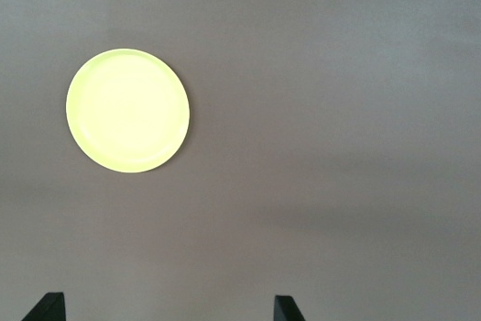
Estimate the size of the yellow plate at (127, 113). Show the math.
True span ≈ 18.6 cm
Edges: (83, 66), (172, 155)
Span in pixels = √((172 − 83)² + (155 − 66)²) = 126 px
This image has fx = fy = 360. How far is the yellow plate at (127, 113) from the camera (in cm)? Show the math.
Depth = focal length × true span / span in pixels = 360 × 18.6 / 126 = 53.1 cm
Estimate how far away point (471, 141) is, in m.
0.552
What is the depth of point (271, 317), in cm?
65.5
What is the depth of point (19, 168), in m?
0.579
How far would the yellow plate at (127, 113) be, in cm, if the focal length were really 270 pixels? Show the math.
Depth = focal length × true span / span in pixels = 270 × 18.6 / 126 = 39.9 cm
